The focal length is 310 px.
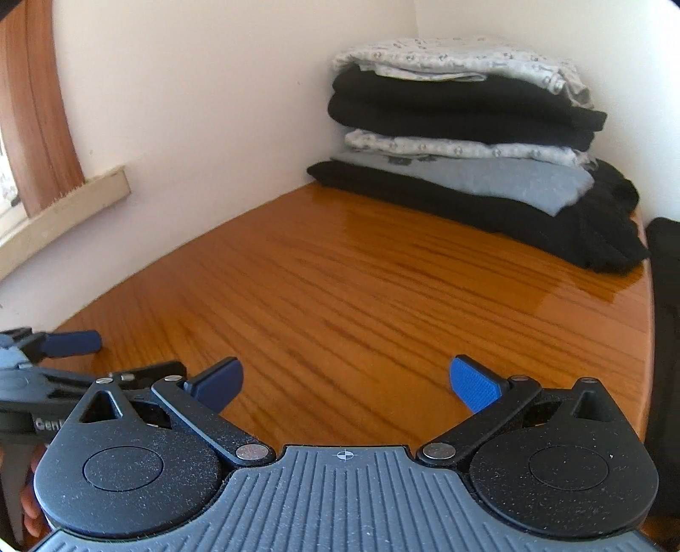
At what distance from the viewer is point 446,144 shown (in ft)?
0.98

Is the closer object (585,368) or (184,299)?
(585,368)

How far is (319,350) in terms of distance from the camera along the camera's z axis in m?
0.18

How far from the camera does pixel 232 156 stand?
323 mm

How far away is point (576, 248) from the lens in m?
0.19

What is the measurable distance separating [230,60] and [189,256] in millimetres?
225

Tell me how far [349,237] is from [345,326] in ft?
0.36

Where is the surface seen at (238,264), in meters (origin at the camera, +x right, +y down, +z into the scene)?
(-0.085, -0.023, 0.266)

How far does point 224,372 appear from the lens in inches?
4.21

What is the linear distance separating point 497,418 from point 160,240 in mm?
339

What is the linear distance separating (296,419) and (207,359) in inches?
2.93

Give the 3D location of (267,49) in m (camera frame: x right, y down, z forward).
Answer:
(-0.081, -0.287, 0.288)

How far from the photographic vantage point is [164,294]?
0.807ft

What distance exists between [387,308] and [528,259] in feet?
0.41

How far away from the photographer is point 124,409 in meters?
0.06

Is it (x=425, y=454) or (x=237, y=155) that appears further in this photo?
(x=237, y=155)

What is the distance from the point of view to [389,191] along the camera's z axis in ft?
1.05

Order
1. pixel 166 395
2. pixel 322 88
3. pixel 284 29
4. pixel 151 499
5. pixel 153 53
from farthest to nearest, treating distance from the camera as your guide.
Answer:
pixel 322 88 > pixel 284 29 > pixel 153 53 > pixel 166 395 > pixel 151 499

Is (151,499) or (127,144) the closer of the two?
(151,499)

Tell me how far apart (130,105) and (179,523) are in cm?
33.1

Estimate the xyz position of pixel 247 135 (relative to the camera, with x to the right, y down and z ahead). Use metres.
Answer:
(-0.102, -0.180, 0.324)

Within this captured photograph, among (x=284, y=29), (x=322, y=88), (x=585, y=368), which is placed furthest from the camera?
(x=322, y=88)

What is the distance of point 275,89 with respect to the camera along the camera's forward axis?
321mm
